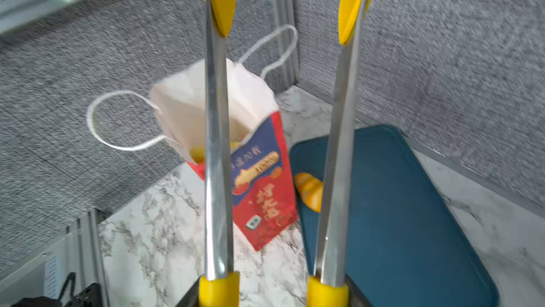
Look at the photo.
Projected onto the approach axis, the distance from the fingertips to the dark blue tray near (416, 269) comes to 7 inches.
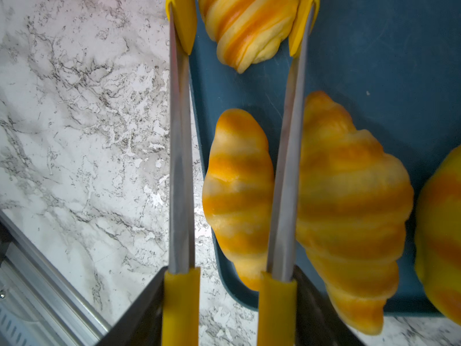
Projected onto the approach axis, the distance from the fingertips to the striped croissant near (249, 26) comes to 4 inches.
